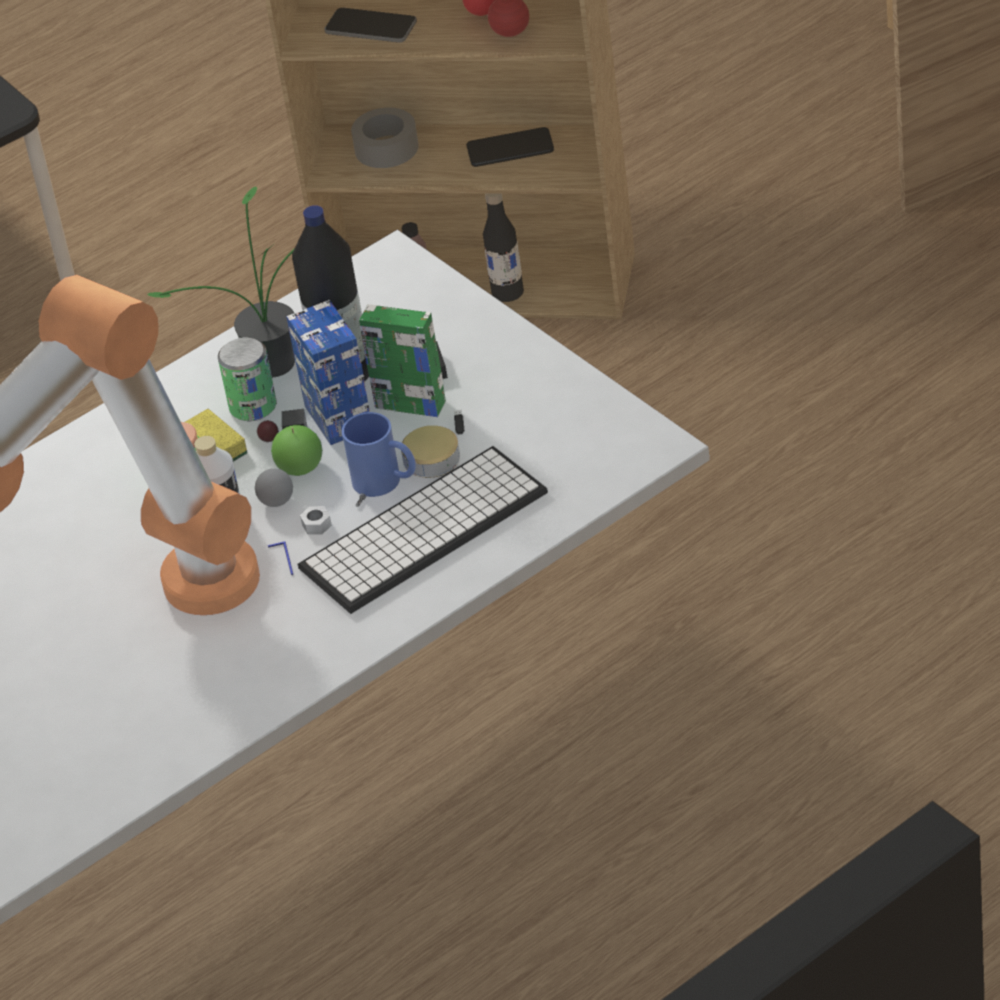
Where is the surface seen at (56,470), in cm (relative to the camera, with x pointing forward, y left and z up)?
(519.2, 66.6, 4.4)

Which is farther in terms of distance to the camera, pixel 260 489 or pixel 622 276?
pixel 622 276

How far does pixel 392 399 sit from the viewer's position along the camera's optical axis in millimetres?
5187

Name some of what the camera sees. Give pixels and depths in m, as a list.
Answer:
- mug [373,454]: 5.013 m
- nut [315,515]: 5.040 m

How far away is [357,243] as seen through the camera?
6464 mm

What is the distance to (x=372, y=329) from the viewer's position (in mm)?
5099

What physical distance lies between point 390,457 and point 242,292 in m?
1.456

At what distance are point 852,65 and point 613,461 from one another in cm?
190.8

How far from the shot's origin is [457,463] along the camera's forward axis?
5.094 metres

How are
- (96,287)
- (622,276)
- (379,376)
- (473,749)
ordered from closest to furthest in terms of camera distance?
1. (96,287)
2. (379,376)
3. (473,749)
4. (622,276)

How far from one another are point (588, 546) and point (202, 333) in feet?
3.135

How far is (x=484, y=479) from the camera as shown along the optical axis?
198.58 inches

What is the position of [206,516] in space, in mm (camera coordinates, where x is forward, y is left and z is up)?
(4812, 409, -23)

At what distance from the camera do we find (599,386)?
519.3 centimetres

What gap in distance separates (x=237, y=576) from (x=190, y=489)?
0.196m

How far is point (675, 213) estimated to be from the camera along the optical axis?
21.154ft

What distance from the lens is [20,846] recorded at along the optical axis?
463.7cm

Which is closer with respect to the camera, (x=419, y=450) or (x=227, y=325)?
(x=419, y=450)
